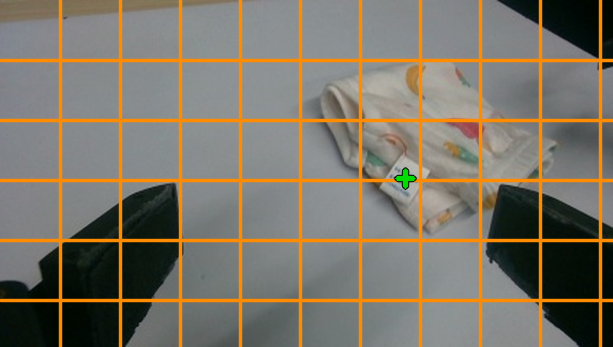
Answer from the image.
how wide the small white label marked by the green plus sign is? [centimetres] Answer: 2.1 centimeters
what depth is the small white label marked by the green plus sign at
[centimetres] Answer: 19.6 centimeters
